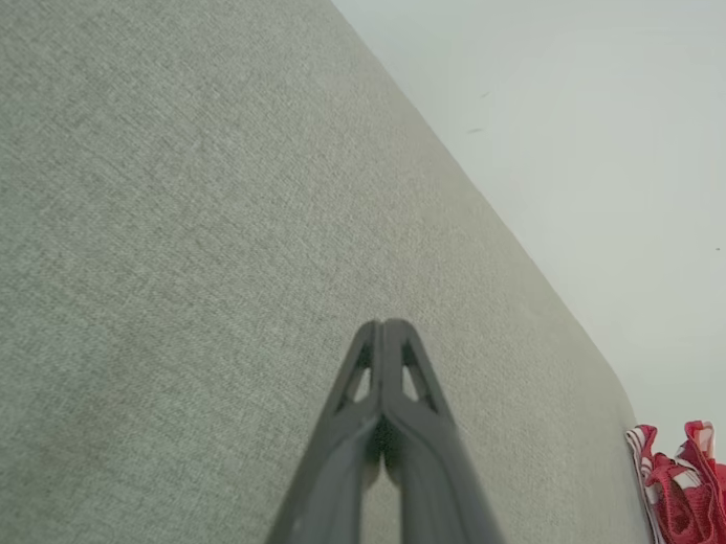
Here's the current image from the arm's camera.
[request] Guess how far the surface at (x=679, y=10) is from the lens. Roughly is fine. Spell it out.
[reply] Fifty-four centimetres.
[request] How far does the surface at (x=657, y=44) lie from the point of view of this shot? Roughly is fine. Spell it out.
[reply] Fifty-seven centimetres.
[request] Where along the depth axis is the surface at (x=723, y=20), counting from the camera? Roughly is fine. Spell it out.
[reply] Fifty-five centimetres.
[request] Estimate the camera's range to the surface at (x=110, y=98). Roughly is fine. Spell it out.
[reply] Seventeen centimetres.
